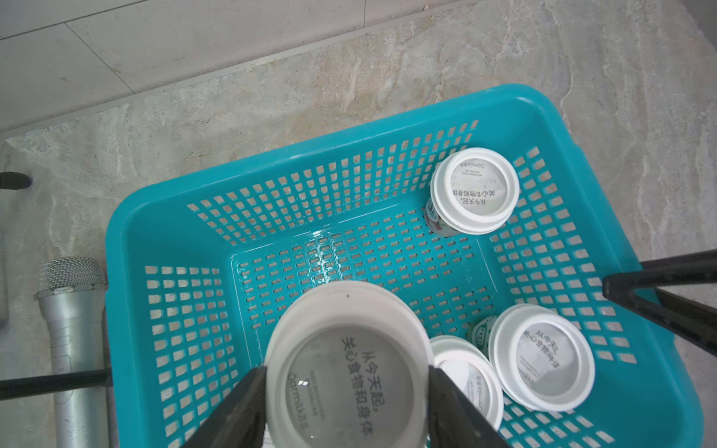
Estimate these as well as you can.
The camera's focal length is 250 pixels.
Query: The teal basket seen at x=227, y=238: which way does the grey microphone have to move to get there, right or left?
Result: Right.
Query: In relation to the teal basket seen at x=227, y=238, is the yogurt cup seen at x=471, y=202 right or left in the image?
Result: Right.
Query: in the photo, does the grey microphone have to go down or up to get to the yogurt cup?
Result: Up.
